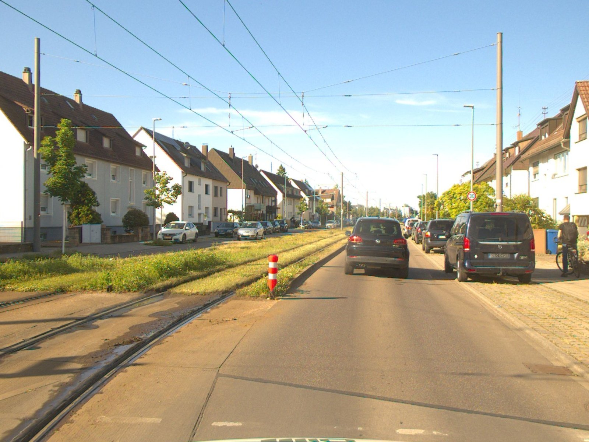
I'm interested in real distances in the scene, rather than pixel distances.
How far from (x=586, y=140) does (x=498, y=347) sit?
28.2 m

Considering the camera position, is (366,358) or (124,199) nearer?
(366,358)

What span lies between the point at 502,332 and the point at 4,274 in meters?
10.8

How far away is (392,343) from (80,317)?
4730 millimetres

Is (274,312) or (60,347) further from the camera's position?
(274,312)

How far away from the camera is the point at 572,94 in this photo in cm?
3386

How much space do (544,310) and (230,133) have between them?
2013 centimetres

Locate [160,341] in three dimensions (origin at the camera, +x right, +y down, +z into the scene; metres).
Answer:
(-1.66, 1.43, 7.32)

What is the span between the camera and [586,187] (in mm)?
32260

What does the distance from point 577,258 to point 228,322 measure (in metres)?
12.7

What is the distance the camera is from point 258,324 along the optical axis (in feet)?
28.9

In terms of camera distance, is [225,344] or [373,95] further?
[373,95]

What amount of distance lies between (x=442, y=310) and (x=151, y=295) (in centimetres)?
573

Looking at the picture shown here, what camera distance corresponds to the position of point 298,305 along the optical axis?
10.8 metres

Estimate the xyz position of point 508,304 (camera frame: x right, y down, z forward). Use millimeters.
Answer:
(4247, 1583, 11933)

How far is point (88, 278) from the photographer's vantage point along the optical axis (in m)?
14.0

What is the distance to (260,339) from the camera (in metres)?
7.59

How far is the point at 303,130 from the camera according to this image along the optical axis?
2883 centimetres

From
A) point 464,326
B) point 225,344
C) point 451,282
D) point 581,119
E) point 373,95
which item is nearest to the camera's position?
point 225,344

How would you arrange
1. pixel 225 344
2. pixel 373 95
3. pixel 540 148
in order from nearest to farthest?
pixel 225 344 < pixel 373 95 < pixel 540 148

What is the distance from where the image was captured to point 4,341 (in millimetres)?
7303

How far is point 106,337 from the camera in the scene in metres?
7.57

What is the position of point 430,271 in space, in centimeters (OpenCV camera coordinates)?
(462, 163, 2037)
